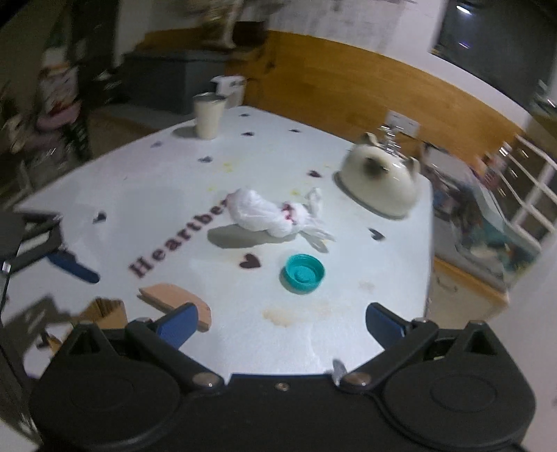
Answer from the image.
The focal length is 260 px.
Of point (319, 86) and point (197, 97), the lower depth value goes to point (197, 97).
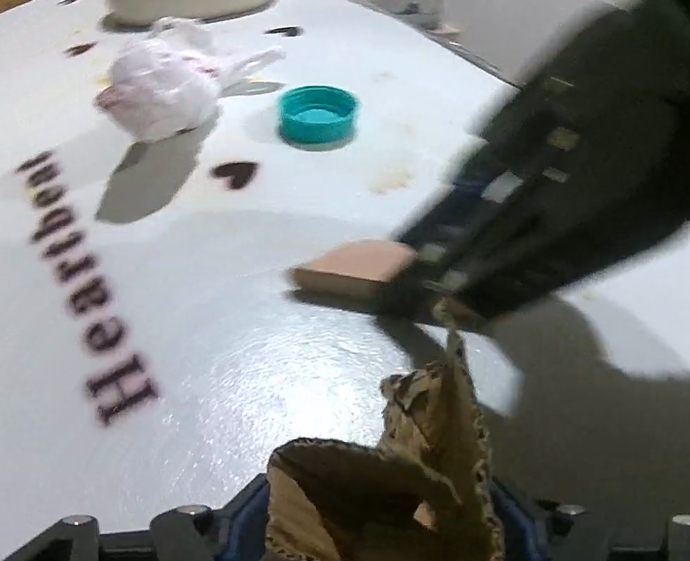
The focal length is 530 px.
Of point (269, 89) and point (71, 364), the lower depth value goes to point (71, 364).
